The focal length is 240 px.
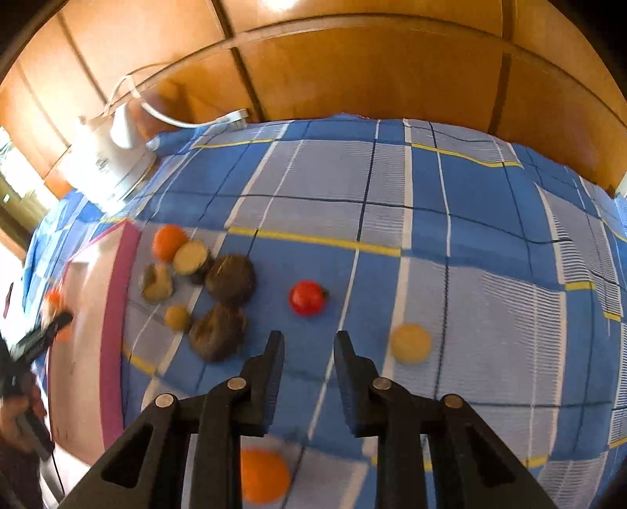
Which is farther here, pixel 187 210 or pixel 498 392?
pixel 187 210

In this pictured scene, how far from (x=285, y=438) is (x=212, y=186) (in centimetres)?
27.8

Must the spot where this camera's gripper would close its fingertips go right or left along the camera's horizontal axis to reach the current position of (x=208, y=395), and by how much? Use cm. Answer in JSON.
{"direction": "left", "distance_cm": 3.4}

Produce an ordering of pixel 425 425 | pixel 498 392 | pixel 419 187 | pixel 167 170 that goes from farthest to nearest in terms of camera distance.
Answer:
pixel 167 170 > pixel 419 187 > pixel 498 392 > pixel 425 425

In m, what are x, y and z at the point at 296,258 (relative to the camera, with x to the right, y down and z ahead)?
(-0.010, -0.013, 0.200)

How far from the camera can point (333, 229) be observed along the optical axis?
0.205 metres

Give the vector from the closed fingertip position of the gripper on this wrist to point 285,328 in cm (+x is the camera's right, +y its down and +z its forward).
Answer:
(-1.8, 0.4, 4.5)

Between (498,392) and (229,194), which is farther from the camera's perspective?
(229,194)

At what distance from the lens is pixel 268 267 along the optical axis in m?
0.201

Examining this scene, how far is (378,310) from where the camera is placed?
6.57 inches

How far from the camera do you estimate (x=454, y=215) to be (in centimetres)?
18.7

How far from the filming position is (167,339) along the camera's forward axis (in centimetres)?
18.3

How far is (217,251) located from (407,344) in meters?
0.184

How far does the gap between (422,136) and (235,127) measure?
29.5 cm

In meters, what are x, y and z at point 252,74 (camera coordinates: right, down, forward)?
(-0.088, -0.310, 0.273)

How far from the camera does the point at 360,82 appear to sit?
255 millimetres

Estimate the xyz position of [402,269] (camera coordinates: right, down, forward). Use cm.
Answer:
(7.2, -0.3, 17.6)

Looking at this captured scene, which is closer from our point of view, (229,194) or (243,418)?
(243,418)

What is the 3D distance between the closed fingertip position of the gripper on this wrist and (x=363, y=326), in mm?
51

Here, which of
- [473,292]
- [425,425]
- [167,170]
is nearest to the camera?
[425,425]

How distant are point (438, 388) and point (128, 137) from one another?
1.615ft

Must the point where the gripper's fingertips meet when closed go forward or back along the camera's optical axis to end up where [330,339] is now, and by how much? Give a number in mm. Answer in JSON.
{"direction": "forward", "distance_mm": 35}

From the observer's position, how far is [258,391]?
74 millimetres

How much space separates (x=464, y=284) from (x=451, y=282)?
0.037 feet

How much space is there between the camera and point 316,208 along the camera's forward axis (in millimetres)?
221

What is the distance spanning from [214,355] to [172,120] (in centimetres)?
35.5

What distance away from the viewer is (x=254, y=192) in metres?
0.249
